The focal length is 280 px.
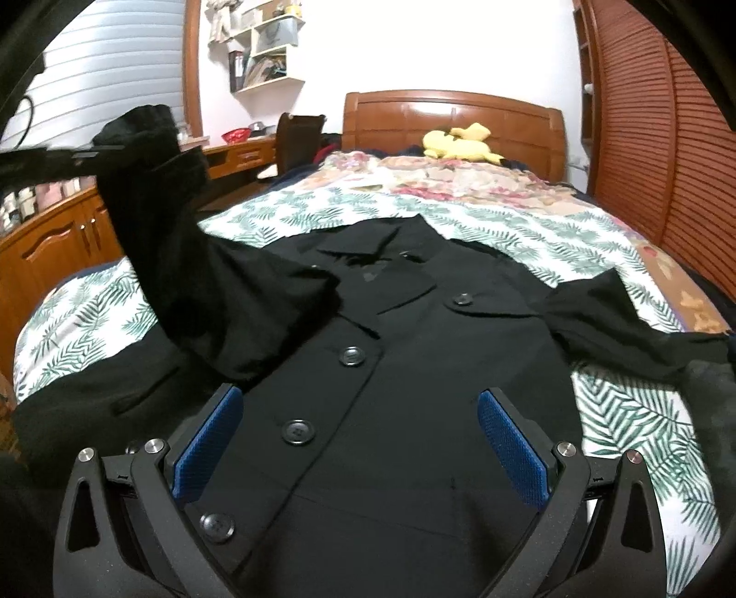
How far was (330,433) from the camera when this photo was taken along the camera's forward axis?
185 millimetres

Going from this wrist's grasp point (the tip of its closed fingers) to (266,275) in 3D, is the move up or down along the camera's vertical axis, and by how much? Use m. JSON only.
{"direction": "up", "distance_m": 0.065}

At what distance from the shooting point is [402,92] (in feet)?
4.800

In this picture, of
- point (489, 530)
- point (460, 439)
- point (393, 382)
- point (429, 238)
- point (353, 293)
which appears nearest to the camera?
point (489, 530)

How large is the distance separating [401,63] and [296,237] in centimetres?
178.6

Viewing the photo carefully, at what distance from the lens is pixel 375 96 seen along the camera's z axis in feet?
4.996

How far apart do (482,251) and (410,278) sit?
13.9 cm

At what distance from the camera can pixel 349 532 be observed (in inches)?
4.69

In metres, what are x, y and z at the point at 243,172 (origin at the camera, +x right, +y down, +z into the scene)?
(-0.747, -0.847, 1.560)

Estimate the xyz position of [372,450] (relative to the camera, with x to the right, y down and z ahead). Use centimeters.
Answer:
(0.8, 9.6, 17.1)

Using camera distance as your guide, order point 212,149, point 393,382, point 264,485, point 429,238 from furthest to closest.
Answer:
point 212,149 > point 429,238 > point 393,382 > point 264,485

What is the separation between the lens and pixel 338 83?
61.53 inches

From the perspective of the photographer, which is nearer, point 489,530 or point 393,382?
point 489,530

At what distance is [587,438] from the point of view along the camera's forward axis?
16.1 cm

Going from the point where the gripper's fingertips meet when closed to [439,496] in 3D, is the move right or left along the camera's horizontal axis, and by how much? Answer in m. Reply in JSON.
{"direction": "right", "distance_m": 0.046}

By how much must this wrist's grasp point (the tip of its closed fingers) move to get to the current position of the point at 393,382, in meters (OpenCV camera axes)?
(0.026, 0.027, 0.099)

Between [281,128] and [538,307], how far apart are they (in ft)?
4.303

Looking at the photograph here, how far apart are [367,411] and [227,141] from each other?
6.697 feet

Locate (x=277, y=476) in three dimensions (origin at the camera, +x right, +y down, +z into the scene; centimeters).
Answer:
(-5.3, 10.9, 15.1)

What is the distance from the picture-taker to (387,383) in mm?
227

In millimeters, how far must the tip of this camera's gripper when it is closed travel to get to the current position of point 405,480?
77

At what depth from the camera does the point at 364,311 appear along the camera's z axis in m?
0.318

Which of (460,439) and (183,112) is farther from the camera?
(183,112)

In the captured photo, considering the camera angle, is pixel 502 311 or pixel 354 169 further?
pixel 354 169

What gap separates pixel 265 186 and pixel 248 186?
16.9 cm

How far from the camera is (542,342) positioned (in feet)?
0.766

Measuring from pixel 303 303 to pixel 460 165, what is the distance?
136.3 centimetres
